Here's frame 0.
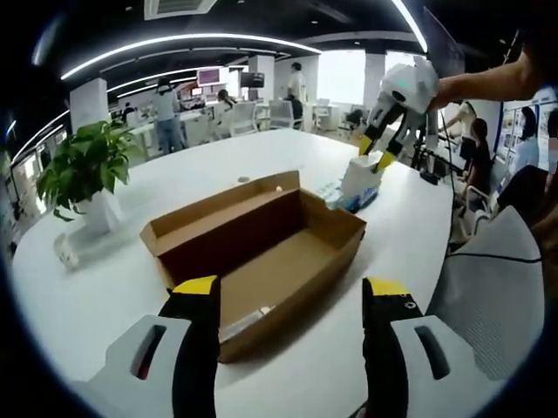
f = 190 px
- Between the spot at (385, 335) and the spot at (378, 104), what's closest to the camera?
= spot at (385, 335)
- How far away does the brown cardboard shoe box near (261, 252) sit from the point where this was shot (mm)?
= 337
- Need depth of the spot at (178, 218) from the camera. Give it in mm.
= 351
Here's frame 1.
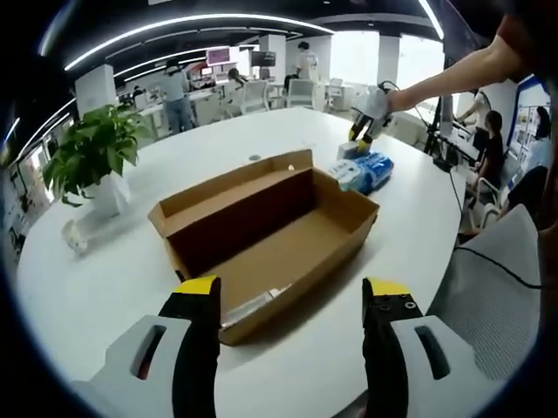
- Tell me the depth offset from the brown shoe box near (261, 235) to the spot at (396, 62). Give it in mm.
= 2789
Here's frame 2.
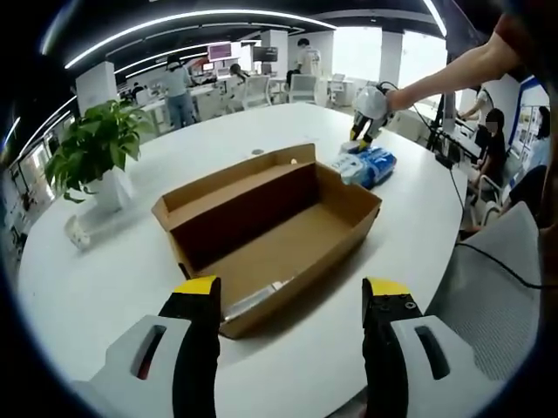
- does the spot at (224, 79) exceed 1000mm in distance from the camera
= yes
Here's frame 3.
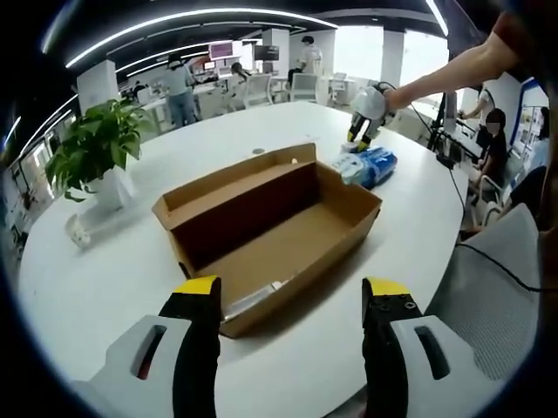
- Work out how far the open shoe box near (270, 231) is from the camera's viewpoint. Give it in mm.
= 334
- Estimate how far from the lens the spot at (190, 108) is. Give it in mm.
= 2242
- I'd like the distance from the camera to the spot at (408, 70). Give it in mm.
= 3010
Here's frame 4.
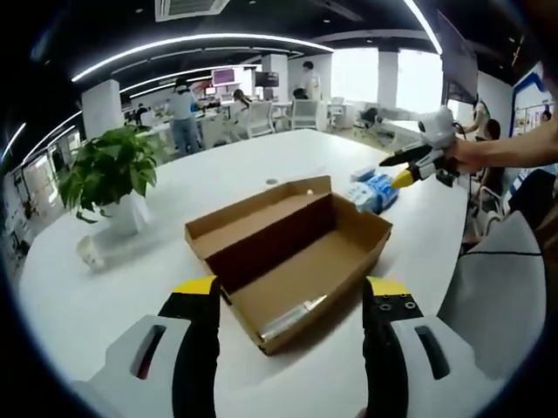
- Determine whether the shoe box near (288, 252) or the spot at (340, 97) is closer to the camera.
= shoe box near (288, 252)
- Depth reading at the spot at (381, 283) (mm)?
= 94
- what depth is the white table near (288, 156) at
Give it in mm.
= 835
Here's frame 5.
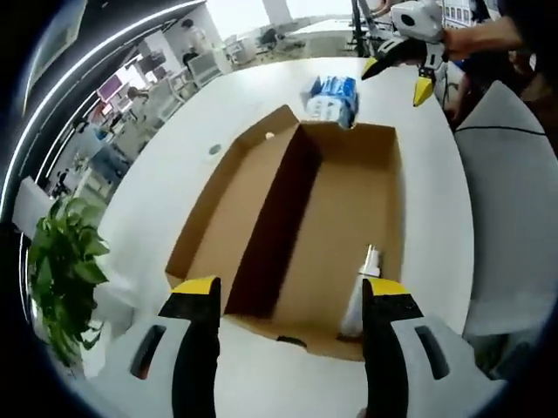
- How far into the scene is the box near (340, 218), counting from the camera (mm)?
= 269
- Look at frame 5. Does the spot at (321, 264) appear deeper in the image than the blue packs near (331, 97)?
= no
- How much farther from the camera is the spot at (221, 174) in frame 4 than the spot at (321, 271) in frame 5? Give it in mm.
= 454
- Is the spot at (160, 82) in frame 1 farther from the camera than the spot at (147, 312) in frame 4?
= yes
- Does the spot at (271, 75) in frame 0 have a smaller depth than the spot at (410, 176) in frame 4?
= no
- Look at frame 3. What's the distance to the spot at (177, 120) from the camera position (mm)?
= 2204
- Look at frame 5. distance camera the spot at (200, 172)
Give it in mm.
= 425
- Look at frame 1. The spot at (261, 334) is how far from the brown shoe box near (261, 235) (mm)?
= 177
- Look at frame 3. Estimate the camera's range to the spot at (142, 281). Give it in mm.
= 238
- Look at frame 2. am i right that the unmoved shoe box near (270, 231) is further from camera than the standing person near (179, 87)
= no
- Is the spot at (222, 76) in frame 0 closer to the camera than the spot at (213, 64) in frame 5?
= no
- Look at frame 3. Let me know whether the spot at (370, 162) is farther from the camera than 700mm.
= no
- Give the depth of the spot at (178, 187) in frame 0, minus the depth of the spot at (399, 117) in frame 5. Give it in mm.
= 193
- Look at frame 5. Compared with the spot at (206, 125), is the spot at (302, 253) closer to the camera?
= yes
